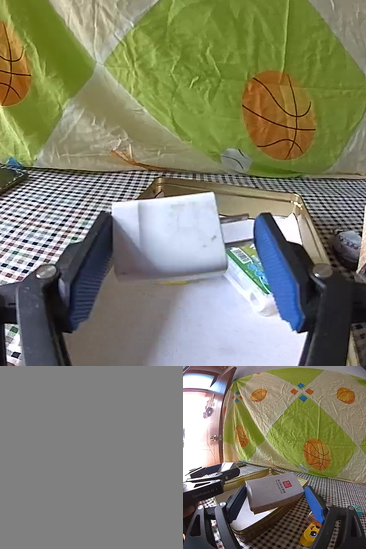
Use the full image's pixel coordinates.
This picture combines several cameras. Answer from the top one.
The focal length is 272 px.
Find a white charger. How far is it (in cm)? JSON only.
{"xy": [170, 237], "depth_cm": 10.7}
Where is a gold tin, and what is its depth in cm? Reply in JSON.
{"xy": [298, 213], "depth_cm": 30.7}
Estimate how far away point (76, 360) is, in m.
0.129
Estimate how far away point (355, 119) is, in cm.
47.1
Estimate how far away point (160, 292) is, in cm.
21.3
